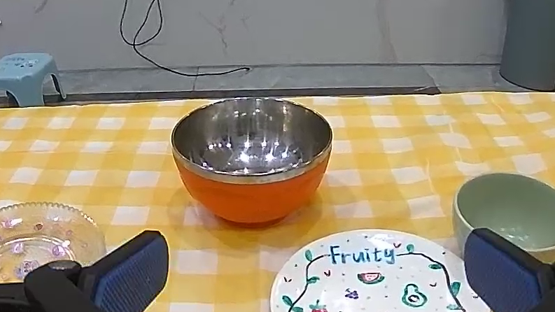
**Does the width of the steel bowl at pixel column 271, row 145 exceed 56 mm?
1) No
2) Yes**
2

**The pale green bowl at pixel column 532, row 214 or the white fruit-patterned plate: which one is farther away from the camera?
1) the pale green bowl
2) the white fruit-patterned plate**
1

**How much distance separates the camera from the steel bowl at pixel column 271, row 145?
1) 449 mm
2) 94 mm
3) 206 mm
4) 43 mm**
1

